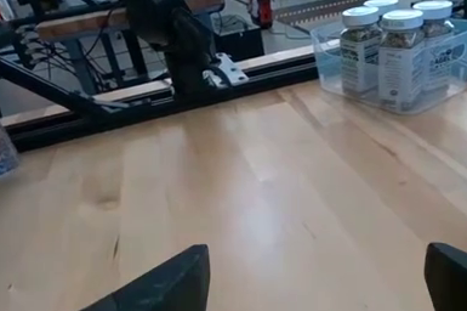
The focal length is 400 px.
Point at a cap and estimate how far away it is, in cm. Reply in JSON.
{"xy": [438, 9], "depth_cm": 45.3}
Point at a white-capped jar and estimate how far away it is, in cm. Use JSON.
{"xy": [400, 63], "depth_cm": 46.1}
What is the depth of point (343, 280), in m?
0.289
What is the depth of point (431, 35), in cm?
46.1
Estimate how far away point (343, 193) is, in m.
0.376
